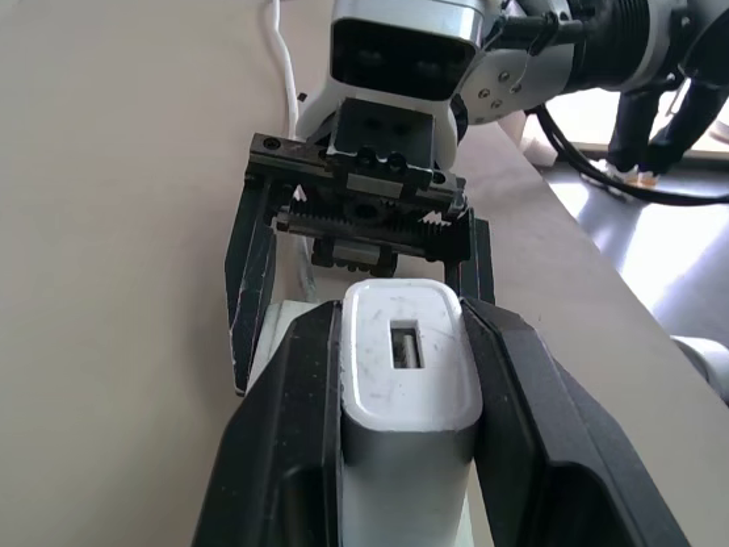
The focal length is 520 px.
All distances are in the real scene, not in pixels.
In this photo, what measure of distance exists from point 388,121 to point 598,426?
12.5cm

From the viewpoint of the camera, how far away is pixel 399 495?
3.25 inches

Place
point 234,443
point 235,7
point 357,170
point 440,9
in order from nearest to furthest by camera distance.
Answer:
point 234,443, point 440,9, point 357,170, point 235,7

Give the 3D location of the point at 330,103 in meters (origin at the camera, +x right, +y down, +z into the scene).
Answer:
(-0.012, -0.058, 0.177)

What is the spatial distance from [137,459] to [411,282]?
98 millimetres

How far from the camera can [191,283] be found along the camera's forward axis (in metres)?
0.197

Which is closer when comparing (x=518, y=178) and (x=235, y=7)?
(x=518, y=178)

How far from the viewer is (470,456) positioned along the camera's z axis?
0.081 m

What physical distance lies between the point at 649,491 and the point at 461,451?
0.083ft

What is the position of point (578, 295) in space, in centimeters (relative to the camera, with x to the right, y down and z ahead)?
(9.5, 1.0, 23.3)

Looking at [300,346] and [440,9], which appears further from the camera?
[440,9]

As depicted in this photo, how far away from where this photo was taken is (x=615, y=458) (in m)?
0.064

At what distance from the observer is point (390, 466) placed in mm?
78

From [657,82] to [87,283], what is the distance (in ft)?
0.961

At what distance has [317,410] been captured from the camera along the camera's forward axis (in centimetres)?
6.8

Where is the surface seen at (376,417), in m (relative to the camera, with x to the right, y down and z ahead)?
(0.002, 0.021, 0.075)

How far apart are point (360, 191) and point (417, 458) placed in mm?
106

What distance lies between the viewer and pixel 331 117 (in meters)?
0.182

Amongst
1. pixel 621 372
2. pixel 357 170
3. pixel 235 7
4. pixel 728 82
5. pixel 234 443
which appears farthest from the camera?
pixel 235 7

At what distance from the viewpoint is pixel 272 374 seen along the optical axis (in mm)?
75

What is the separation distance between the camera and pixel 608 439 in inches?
2.57

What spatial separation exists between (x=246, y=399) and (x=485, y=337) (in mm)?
39

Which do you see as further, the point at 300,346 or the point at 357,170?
the point at 357,170
